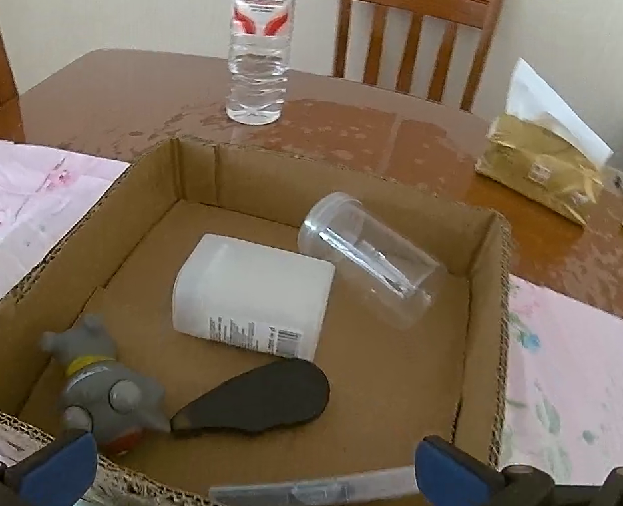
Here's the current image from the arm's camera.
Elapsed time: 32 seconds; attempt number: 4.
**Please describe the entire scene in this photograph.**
An open cardboard box rests on a brown table partly covered by a pale pink cloth, and it holds a white container, a clear cylindrical container, a grey animal-shaped toy and a dark tapered object. A clear bottle and a gold packet of tissues stand on the table behind the box, with a wooden chair beyond them. Parts of a gripper with blue pads are visible at the lower edge.

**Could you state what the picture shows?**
The picture shows a robotic gripper positioned over an open cardboard box of assorted objects on a table.

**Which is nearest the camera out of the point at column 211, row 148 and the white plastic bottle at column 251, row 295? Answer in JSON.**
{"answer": "white plastic bottle at column 251, row 295"}

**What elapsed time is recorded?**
The recorded elapsed time is 32 seconds.

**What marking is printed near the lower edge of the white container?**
A barcode and small printed text.

